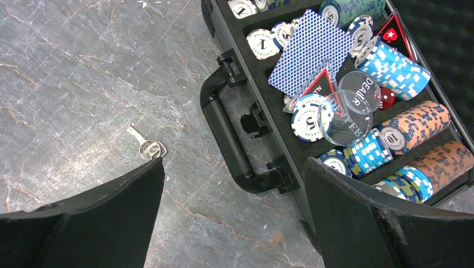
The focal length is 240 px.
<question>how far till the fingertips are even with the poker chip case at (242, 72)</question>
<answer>~12.2 cm</answer>
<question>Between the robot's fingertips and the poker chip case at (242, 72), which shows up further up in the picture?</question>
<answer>The poker chip case at (242, 72)</answer>
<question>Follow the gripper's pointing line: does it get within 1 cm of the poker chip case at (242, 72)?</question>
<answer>No</answer>
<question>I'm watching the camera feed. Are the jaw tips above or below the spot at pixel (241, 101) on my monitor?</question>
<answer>Below</answer>
